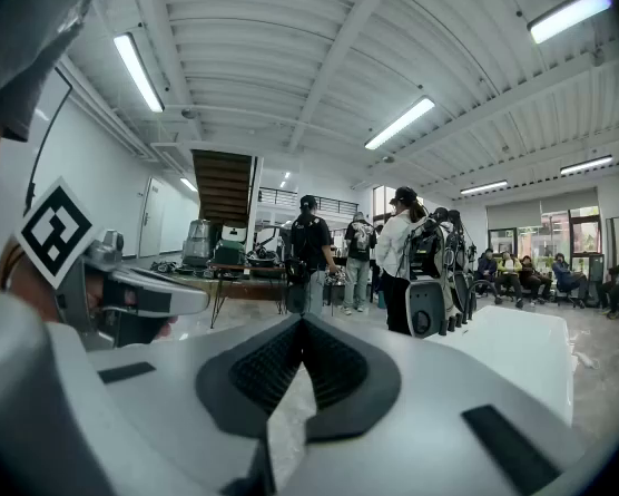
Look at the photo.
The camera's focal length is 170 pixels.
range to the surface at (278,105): 189.7 centimetres.
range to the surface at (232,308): 240.2 centimetres.
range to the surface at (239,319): 210.0 centimetres.
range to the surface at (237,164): 330.6 centimetres.
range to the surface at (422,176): 364.2 centimetres.
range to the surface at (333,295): 318.0 centimetres.
